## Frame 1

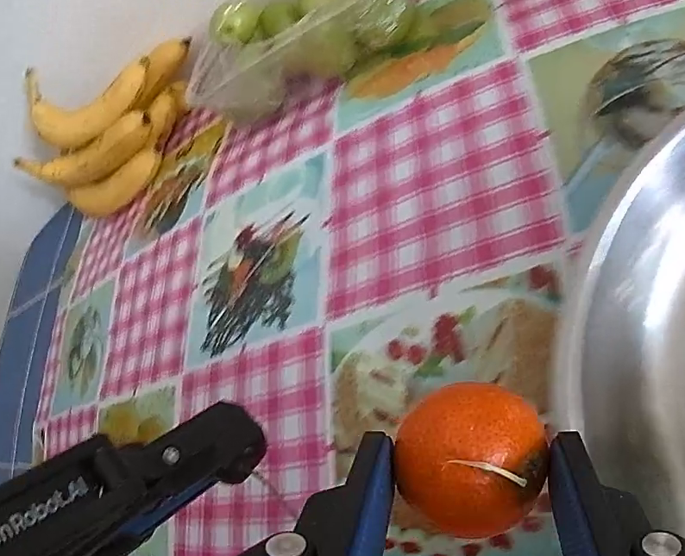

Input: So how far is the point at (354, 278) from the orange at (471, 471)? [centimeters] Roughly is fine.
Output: Roughly 17 cm.
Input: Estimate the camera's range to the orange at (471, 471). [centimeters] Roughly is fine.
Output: About 11 cm.
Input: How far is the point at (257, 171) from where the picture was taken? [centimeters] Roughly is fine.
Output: 37 cm from the camera.
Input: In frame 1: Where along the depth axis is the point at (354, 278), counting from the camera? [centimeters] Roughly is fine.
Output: Estimated at 27 cm.
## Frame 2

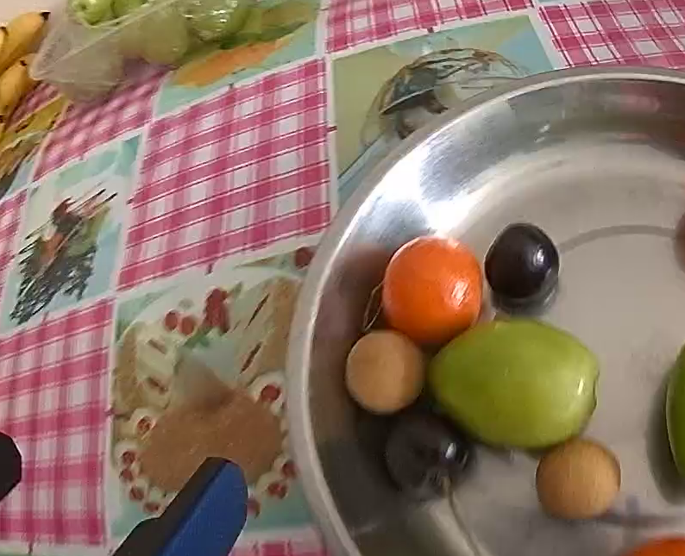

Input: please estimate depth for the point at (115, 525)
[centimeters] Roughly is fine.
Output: Its depth is about 21 cm.
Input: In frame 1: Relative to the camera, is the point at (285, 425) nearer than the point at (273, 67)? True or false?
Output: true
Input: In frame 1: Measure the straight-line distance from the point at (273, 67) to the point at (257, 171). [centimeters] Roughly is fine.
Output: Approximately 7 cm.
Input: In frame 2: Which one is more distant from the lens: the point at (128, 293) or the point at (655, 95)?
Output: That would be the point at (128, 293).
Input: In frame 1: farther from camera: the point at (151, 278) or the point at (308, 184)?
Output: The point at (151, 278), by depth.
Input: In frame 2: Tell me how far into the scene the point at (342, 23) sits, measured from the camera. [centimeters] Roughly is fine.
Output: Around 31 cm.
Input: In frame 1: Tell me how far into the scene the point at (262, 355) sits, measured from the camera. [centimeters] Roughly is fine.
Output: Estimated at 29 cm.
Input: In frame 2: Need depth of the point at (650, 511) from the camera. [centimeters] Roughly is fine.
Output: Looks like 14 cm.
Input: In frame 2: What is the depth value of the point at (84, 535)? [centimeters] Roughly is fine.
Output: Close to 21 cm.
